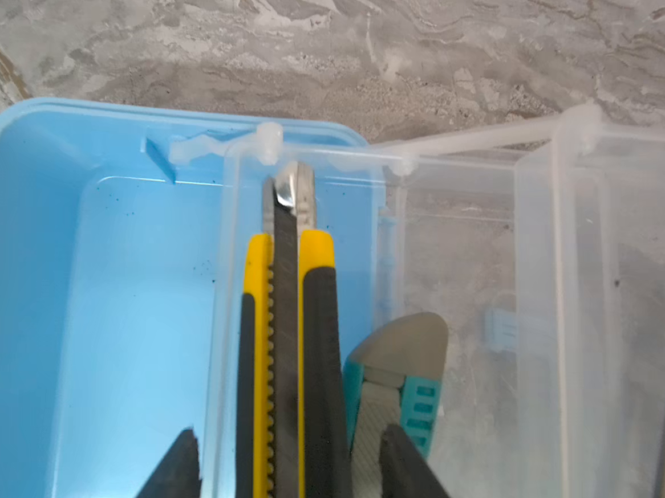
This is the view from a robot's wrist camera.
Which way across the photo must the light blue box at x=94, y=311 be dragged so that it reaches the teal knife at x=399, y=370? Answer right or left.
=> Right.
To be at the teal knife at x=399, y=370, must the light blue box at x=94, y=311 go farther from the camera or closer to it?
=> Closer.
